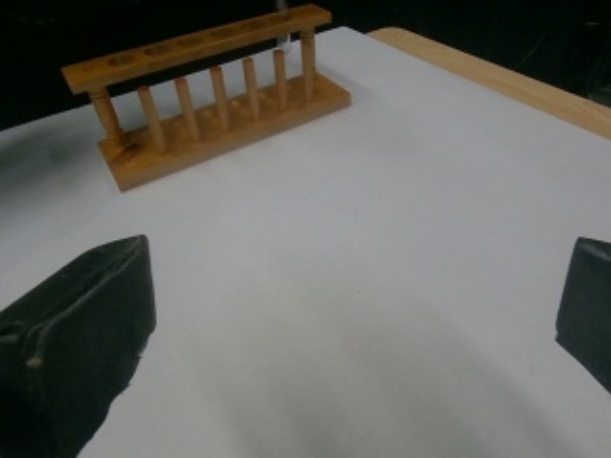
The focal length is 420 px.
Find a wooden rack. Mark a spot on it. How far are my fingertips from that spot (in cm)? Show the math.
Where the fingertips would meet: pixel (345, 252), depth ≈ 11.2 cm
Wooden rack: pixel (147, 151), depth ≈ 36.4 cm
Forward = object depth − fingertip depth = 36.4 − 11.2 = 25.2 cm
Right of the fingertips ≈ -15.4 cm
Down from the fingertips ≈ -7.4 cm
Straight-line distance = √(forward² + right² + down²) = √(25.2² + (-15.4)² + (-7.4)²) = 30.4 cm
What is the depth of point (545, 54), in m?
1.388
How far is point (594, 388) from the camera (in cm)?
21.3
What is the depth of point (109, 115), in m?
0.349
